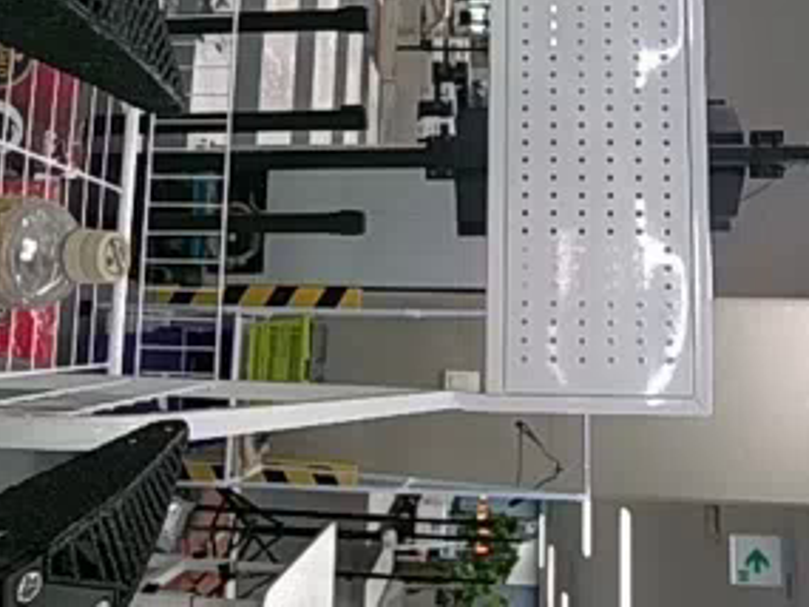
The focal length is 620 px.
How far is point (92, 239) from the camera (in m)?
0.336
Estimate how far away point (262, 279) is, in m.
2.308
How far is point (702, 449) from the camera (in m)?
2.033
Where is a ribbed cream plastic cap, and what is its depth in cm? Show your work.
Location: (95, 256)
Endpoints: (96, 231), (96, 282)
Apparent span = 282 - 231 = 51 px
Real span ≈ 2.8 cm
Depth = focal length * real span / apparent span = 620 * 2.8 / 51 = 34.0 cm
